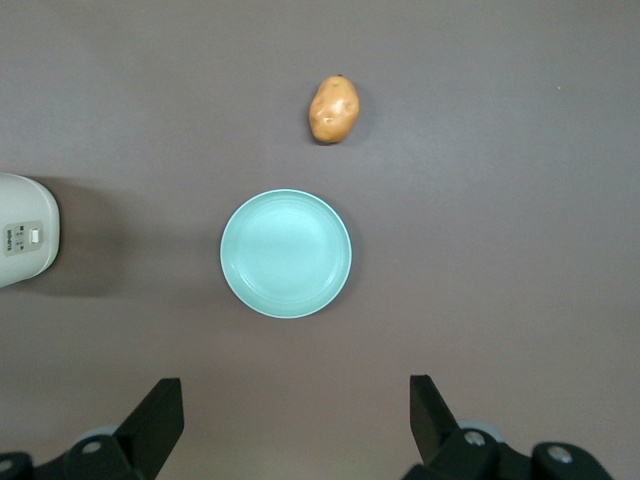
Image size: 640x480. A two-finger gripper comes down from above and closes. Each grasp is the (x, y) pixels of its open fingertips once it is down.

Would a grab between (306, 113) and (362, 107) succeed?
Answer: Yes

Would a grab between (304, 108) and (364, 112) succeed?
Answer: Yes

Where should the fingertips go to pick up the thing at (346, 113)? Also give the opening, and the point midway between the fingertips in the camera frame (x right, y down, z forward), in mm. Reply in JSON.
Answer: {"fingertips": [[303, 111], [364, 111]], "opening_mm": 88, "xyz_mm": [14, -186, 554]}

